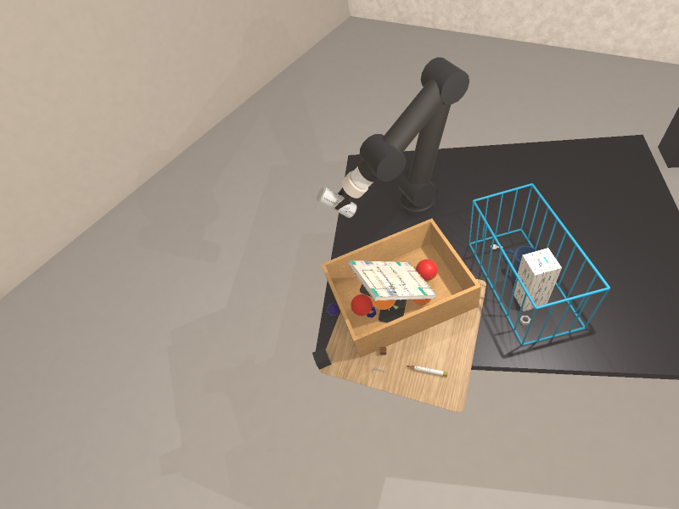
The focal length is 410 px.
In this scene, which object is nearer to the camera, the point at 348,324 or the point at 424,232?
the point at 348,324

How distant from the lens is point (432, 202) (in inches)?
60.15

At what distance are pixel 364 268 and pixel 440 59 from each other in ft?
2.157

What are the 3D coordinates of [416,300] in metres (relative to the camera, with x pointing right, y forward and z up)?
(0.240, 1.284, -0.145)

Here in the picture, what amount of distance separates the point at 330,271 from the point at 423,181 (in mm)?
458

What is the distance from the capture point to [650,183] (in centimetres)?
143.1

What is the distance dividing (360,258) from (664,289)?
2.965 feet

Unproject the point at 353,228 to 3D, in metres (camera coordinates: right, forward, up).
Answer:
(0.054, 1.572, 0.099)

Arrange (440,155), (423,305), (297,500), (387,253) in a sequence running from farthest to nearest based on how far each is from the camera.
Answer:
(297,500)
(440,155)
(387,253)
(423,305)

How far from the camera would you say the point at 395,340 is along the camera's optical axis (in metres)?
1.251

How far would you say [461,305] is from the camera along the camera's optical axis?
123.3 centimetres

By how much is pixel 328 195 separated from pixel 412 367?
1.956ft

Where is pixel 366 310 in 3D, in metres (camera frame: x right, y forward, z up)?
(0.083, 1.277, -0.175)

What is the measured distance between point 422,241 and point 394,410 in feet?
3.179

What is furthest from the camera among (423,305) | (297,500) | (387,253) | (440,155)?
(297,500)

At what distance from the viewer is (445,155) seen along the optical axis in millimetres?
1713

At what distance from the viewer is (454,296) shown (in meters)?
1.183

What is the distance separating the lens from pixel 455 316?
1271 millimetres

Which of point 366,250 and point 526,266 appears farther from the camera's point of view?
point 366,250

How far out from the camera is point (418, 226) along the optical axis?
1362 mm

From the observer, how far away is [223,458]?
6.560 ft

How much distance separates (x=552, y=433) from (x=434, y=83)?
61.25 inches

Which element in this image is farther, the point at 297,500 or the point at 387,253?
the point at 297,500
